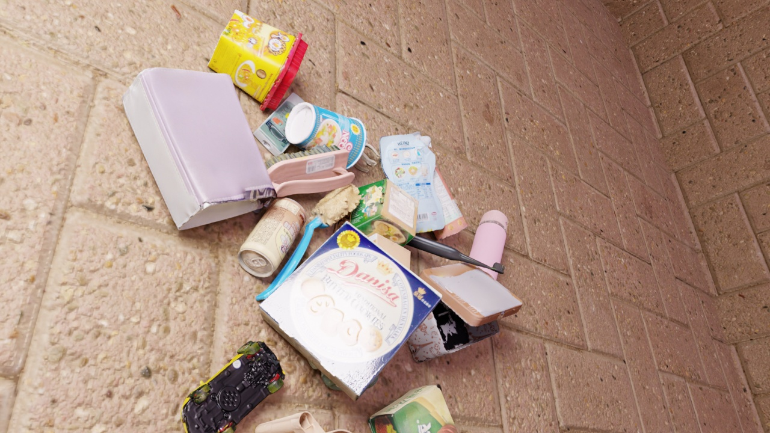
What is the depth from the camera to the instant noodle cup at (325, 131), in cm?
91.8
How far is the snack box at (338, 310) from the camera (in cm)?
76.5
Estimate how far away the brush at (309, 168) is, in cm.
84.4
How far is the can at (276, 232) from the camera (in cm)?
79.7
